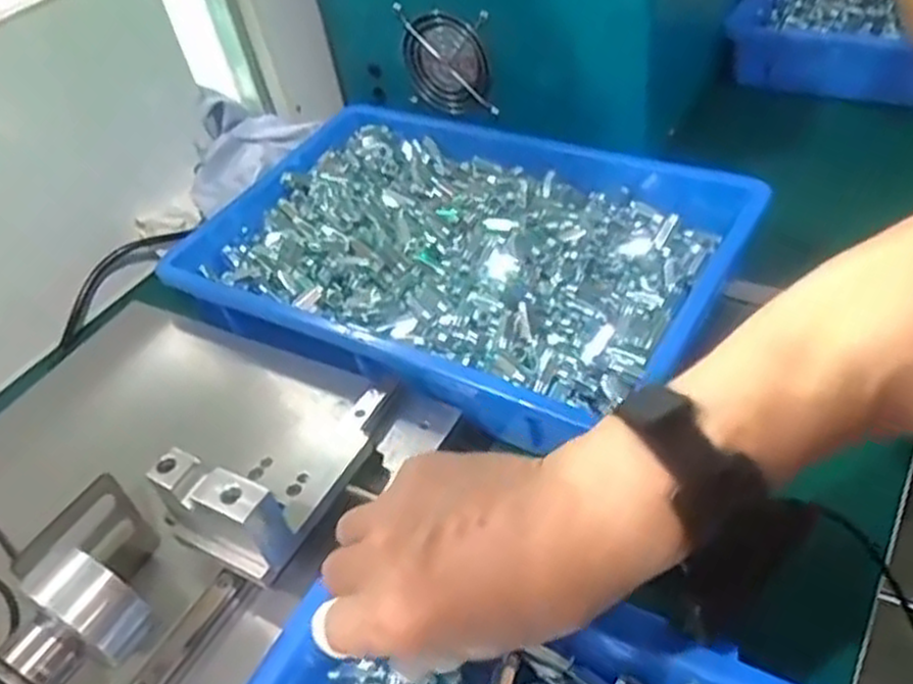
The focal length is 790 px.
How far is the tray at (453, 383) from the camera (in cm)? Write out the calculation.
Edges: (157, 272), (769, 191)
True span: about 43.7 cm
Apparent span = sqrt((769 - 157)^2 + (272 - 191)^2) = 617 px
Depth = focal length * true span / apparent span = 790 * 43.7 / 617 = 56.0 cm
